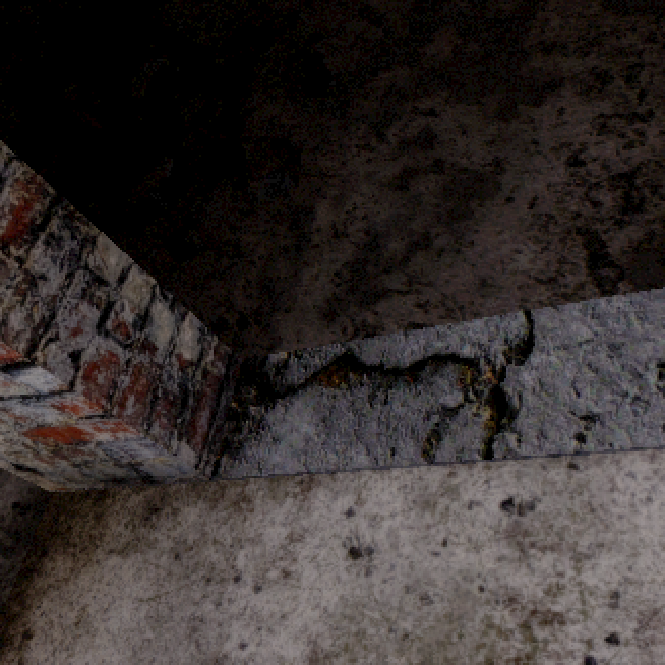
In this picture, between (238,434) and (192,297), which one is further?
(192,297)

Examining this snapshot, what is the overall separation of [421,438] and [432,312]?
0.95ft

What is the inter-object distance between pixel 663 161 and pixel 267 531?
111 cm

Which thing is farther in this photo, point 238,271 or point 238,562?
point 238,271

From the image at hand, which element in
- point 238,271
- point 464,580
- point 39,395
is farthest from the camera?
point 238,271

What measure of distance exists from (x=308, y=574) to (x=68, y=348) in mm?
593

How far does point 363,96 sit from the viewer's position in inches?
79.9

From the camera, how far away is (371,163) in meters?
1.81

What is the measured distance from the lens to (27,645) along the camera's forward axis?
4.88 feet

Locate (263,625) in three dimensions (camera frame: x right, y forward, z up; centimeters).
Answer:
(-12, 124, -51)

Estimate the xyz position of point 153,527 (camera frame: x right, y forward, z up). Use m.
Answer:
(-0.39, 1.49, -0.41)

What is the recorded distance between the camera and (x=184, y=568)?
4.57 feet

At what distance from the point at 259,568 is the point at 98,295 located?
0.60 m

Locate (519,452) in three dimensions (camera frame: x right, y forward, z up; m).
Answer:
(0.33, 1.15, -0.20)

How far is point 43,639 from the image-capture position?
148cm

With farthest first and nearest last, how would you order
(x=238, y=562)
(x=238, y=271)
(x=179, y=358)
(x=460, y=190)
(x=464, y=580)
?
(x=238, y=271), (x=460, y=190), (x=179, y=358), (x=238, y=562), (x=464, y=580)

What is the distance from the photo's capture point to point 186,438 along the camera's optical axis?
1420mm

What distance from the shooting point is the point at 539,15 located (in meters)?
1.81

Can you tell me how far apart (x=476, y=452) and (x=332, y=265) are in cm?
65

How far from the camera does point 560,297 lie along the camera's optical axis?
1.27 m

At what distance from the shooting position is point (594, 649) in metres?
0.97

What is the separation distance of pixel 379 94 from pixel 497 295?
955 mm

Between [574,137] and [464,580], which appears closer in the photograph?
[464,580]
